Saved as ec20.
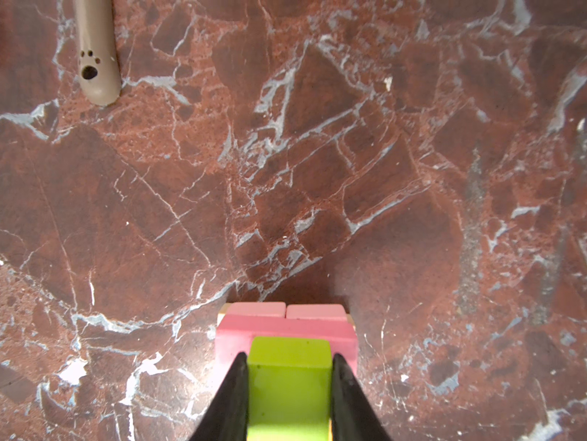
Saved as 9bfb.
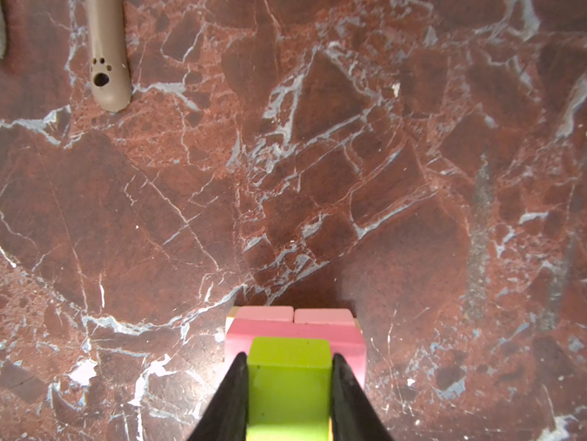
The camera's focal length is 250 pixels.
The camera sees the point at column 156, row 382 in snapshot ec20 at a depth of 155 millimetres.
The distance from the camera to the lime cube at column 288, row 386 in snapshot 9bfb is 83 millimetres.
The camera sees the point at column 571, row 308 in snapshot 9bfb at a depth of 143 millimetres.
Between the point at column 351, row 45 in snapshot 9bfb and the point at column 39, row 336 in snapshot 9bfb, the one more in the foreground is the point at column 351, row 45 in snapshot 9bfb.
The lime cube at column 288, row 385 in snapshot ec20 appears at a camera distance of 83 millimetres.
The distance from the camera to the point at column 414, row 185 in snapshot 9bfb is 141 millimetres.
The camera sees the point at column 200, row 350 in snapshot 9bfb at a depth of 154 millimetres.
